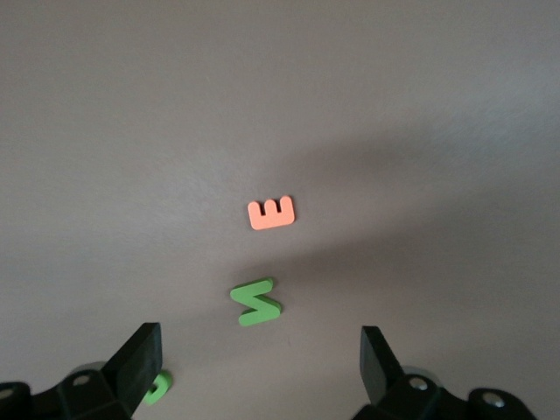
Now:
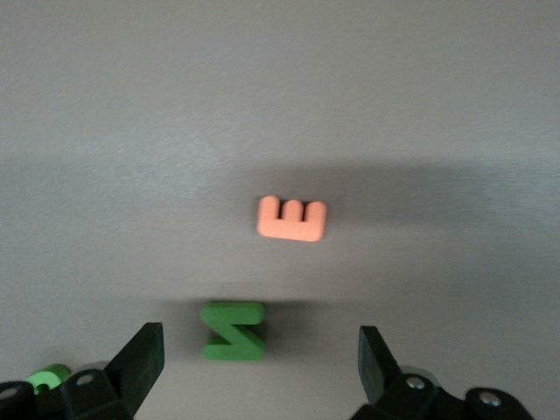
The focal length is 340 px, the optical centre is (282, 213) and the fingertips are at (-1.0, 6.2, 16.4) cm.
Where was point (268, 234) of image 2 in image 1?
[259, 228]
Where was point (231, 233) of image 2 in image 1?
[235, 234]
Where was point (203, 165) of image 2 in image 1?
[203, 195]
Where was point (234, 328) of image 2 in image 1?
[256, 298]
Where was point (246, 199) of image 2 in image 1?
[238, 208]
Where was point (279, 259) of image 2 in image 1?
[272, 242]
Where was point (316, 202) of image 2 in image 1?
[284, 197]
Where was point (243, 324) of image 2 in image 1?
[261, 293]
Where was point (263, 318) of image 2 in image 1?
[274, 286]
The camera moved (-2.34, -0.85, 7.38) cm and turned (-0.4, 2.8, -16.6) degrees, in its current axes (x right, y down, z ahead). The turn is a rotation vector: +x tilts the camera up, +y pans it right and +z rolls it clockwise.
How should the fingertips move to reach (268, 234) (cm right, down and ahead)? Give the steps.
Match in image 1: (259, 228)
Lens distortion: small
Without the rotation = (259, 228) rotated by (0.4, -2.8, 16.6) degrees = (239, 216)
Shift in x = 239 - 268 = -29 px
Pixels from centre = 239 - 282 = -43 px
Depth = (focal length * move right - pixels from centre * move ahead) / shift = (340 * (-2.34) - (-43) * 7.38) / (-29) = (-795.6 - (-317.34)) / (-29) = -478.26 / (-29) = 16.5 cm
Right of the camera = (x - centre x) * depth / focal length = (268 - 282) * 16.5 / 340 = -0.7 cm
Down from the camera = (y - centre y) * depth / focal length = (234 - 213) * 16.5 / 340 = 1.0 cm
From the fingertips = (right, down, depth) - fingertips = (-0.7, 1.0, 16.5) - (-1.0, 6.2, 16.4) = (0.3, -5.2, 0.1) cm
Is that point where the fingertips would close? no
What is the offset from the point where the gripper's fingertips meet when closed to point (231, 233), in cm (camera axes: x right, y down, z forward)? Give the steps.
Match in image 1: (235, 234)
Lens distortion: small
Without the rotation = (235, 234) rotated by (0.4, -2.8, 16.6) degrees = (214, 215)
Shift in y = 215 - 233 = -18 px
Pixels from centre = 215 - 213 = 2 px
Depth = (focal length * move down - pixels from centre * move ahead) / shift = (340 * (-0.85) - 2 * 7.38) / (-18) = (-289 - 14.76) / (-18) = -303.76 / (-18) = 16.9 cm
Right of the camera = (x - centre x) * depth / focal length = (231 - 282) * 16.9 / 340 = -2.5 cm
Down from the camera = (y - centre y) * depth / focal length = (233 - 213) * 16.9 / 340 = 1.0 cm
From the fingertips = (right, down, depth) - fingertips = (-2.5, 1.0, 16.9) - (-1.0, 6.2, 16.4) = (-1.5, -5.2, 0.5) cm
Is that point where the fingertips would close? no
